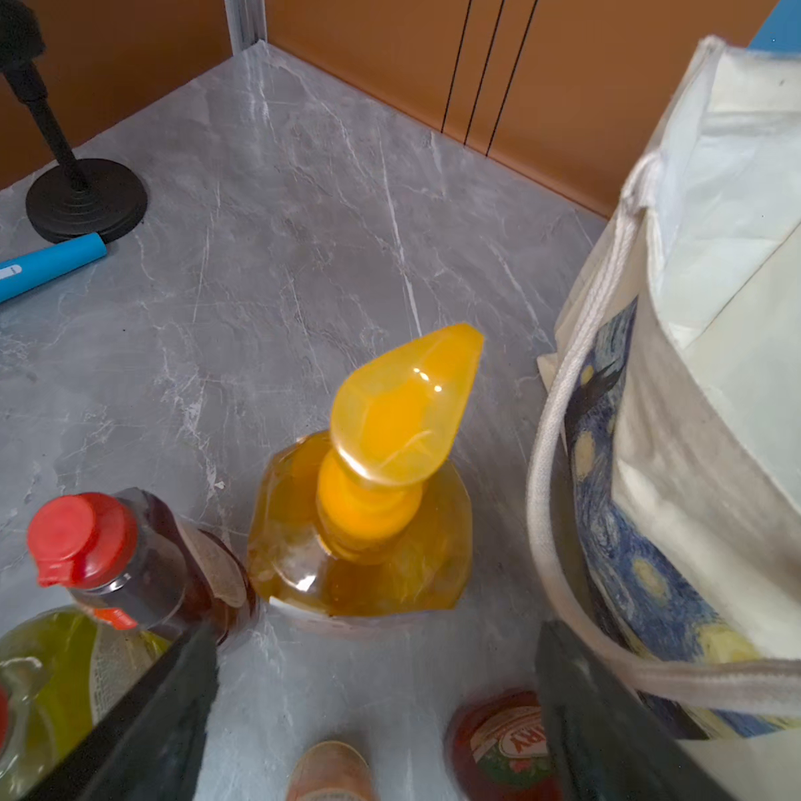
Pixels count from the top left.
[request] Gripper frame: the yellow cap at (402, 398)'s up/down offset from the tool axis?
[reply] Up by 0.036 m
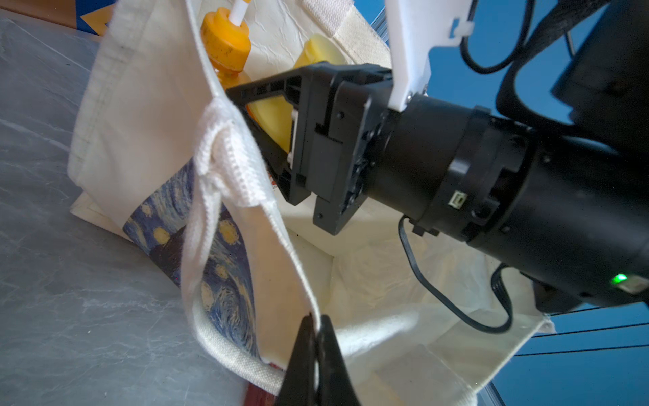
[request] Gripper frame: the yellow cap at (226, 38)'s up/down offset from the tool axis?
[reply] Up by 0.110 m
